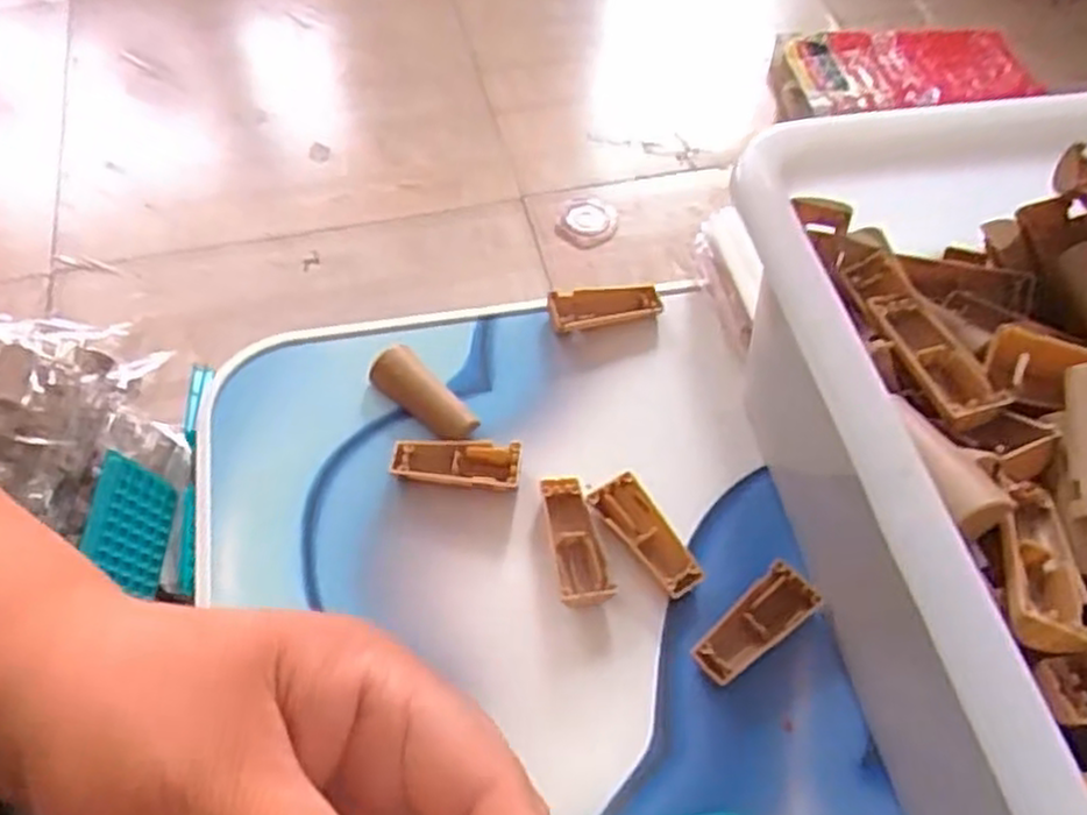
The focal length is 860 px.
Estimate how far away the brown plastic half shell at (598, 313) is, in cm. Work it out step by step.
Opposite edges: (549, 314), (662, 303)
True span: about 5.1 cm
Apparent span = sqrt((662 - 549)^2 + (314 - 303)^2) = 114 px
Distance from the camera = focal length * true span / apparent span = 860 * 5.1 / 114 = 38.5 cm
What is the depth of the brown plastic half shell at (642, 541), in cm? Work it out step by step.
Opposite edges: (605, 483), (694, 586)
True span: about 5.1 cm
Apparent span = sqrt((694 - 605)^2 + (586 - 483)^2) = 136 px
Distance from the camera = focal length * true span / apparent span = 860 * 5.1 / 136 = 32.2 cm
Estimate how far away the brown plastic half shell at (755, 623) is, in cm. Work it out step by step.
Opposite edges: (705, 676), (803, 578)
True span: about 4.9 cm
Apparent span = sqrt((803 - 705)^2 + (676 - 578)^2) = 139 px
Distance from the camera = focal length * true span / apparent span = 860 * 4.9 / 139 = 30.3 cm
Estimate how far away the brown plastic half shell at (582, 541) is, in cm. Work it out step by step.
Opposite edges: (564, 477), (589, 605)
True span: about 4.8 cm
Apparent span = sqrt((589 - 564)^2 + (605 - 477)^2) = 130 px
Distance from the camera = focal length * true span / apparent span = 860 * 4.8 / 130 = 31.8 cm
